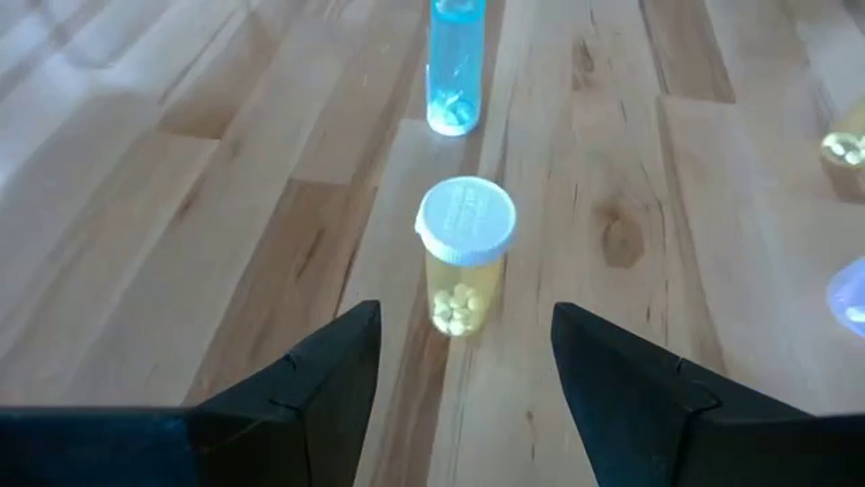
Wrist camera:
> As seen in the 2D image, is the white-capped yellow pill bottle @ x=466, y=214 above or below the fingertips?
above
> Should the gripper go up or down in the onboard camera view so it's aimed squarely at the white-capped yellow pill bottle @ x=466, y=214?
up
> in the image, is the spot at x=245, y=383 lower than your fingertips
yes
